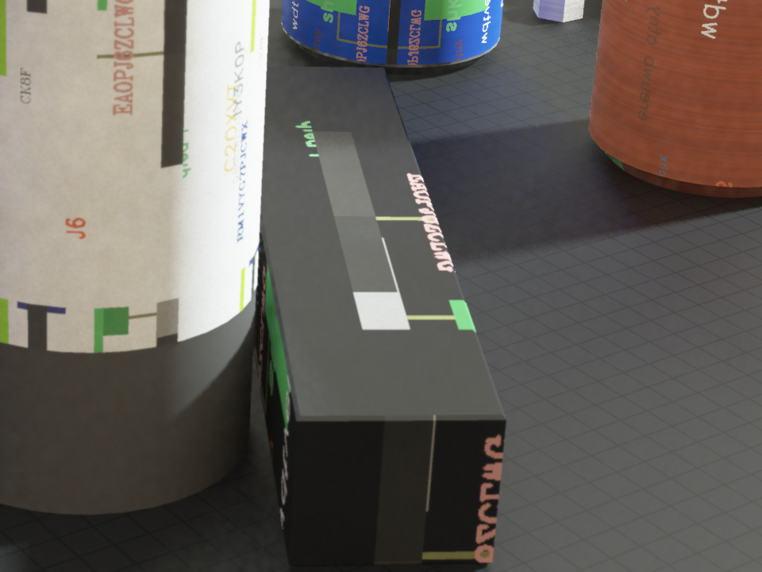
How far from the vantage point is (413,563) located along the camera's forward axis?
0.50m

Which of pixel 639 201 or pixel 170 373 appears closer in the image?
pixel 170 373

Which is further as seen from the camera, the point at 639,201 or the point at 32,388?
the point at 639,201

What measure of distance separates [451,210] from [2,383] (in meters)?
0.20

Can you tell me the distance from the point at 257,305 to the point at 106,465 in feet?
0.26

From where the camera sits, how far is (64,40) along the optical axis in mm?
460

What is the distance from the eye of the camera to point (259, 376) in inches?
22.17

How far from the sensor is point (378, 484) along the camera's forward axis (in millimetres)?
487

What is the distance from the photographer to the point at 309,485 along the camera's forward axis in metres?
0.49

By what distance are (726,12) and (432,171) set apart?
0.10m

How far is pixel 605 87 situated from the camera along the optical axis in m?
0.69

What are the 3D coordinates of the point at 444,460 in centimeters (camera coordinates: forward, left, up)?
(48.7, -1.3, -3.6)

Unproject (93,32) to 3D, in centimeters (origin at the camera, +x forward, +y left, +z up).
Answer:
(45.9, 5.7, 5.0)

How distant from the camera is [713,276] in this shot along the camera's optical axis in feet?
2.09

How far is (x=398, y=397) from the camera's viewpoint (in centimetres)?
48.8

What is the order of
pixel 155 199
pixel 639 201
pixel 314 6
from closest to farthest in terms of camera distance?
pixel 155 199 < pixel 639 201 < pixel 314 6

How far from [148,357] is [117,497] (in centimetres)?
3.4

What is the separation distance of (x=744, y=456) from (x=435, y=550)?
0.09 metres

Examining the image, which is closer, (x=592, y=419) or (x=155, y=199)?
(x=155, y=199)

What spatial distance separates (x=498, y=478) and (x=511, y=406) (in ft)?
0.25

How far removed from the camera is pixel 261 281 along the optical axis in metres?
0.56

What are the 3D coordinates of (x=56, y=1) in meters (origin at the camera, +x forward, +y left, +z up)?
(0.456, 0.064, 0.056)

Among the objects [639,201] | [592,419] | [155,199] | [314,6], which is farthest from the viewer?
[314,6]
